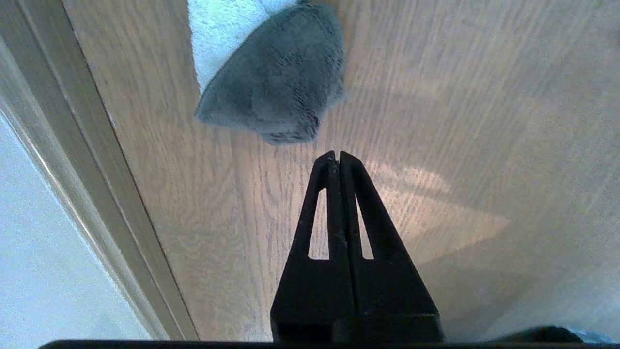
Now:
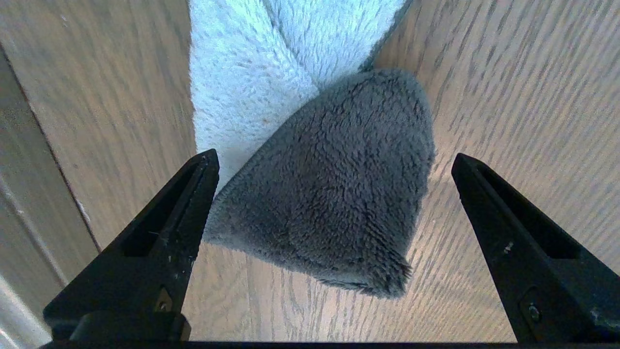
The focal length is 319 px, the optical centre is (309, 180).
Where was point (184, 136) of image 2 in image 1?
[184, 57]
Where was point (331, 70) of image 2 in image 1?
[277, 3]
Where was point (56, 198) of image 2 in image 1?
[93, 106]
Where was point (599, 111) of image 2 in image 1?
[456, 33]
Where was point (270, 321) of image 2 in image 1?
[253, 212]
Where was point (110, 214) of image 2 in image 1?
[131, 122]
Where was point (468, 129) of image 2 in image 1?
[376, 48]
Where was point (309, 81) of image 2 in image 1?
[263, 10]
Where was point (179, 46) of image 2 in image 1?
out of view
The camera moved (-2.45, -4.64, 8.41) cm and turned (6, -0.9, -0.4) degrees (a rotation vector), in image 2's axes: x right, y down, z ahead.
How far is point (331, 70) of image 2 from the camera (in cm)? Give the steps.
Match in image 1: (277, 3)
Lens distortion: small
With the camera's turn undone = (277, 3) rotated by (-6, 0.9, 0.4) degrees = (285, 44)
Parallax in x = 285 − 331 = -46 px
Pixels from centre = 285 − 309 = -24 px
Depth = (focal length × move right − pixels from centre × move ahead) ÷ parallax = (319 × (-2.45) − (-24) × 8.41) ÷ (-46) = (-781.55 − (-201.84)) ÷ (-46) = -579.71 ÷ (-46) = 12.6 cm
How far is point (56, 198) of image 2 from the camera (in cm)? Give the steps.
Match in image 1: (93, 106)
Lens distortion: small
With the camera's turn undone = (93, 106) rotated by (-6, 0.9, 0.4) degrees = (105, 140)
Parallax in y = 140 − 198 = -58 px
Pixels from centre = 140 − 180 = -40 px
Depth = (focal length × move down − pixels from centre × move ahead) ÷ parallax = (319 × (-4.64) − (-40) × 8.41) ÷ (-58) = (-1480.16 − (-336.4)) ÷ (-58) = -1143.76 ÷ (-58) = 19.7 cm
